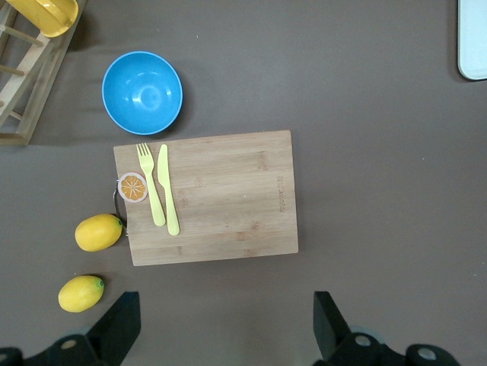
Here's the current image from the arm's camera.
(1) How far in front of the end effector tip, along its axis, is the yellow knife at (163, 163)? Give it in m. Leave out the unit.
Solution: 0.393
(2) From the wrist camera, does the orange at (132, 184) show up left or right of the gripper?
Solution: left
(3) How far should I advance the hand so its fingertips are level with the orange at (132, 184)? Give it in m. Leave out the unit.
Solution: 0.395
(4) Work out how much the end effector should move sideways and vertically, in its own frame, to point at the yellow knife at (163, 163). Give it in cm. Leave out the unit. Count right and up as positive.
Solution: -14.4, 7.0
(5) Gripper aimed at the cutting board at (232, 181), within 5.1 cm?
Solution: Yes.
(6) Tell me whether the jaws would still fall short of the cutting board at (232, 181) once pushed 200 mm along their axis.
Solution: Yes.
